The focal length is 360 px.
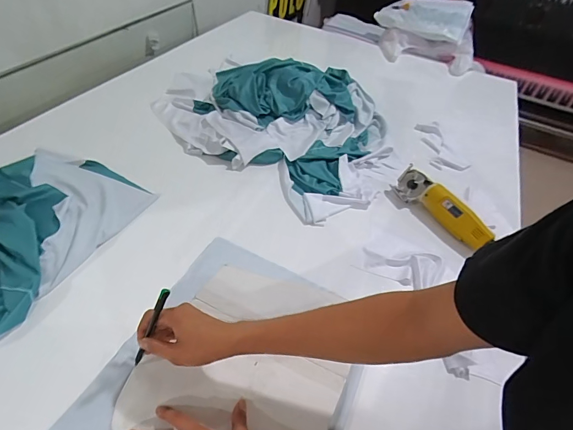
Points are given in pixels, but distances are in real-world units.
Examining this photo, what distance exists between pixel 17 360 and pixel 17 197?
1.134 feet

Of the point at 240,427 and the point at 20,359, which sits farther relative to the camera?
the point at 20,359

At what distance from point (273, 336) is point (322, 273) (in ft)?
0.890

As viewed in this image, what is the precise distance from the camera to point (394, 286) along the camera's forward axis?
703 millimetres

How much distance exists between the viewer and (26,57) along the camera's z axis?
1143 millimetres

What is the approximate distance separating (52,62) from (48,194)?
0.766 metres

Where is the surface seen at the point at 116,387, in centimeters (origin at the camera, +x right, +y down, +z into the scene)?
(-24.4, 24.7, 50.3)

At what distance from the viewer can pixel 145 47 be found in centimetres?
148.6

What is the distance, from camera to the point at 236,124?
0.970 meters

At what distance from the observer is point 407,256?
75.0cm

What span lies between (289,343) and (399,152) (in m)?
0.723

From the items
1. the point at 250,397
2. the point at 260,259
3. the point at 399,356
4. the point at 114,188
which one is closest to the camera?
the point at 399,356

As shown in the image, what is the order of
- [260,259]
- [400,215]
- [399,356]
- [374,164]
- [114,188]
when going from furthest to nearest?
[374,164] > [400,215] > [114,188] > [260,259] > [399,356]

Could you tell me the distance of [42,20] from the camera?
1117 mm

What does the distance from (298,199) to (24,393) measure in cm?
60.4

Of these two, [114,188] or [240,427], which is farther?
[114,188]

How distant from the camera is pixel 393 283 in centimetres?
70.7

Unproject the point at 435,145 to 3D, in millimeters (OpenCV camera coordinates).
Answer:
(443, -206, 1091)

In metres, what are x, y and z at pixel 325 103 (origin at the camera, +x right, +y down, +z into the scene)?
(0.112, -0.322, 1.045)

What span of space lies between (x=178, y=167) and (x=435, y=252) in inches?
24.69

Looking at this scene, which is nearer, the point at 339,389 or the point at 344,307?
the point at 344,307

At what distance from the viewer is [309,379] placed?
54.4 cm

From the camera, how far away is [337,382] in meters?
0.547
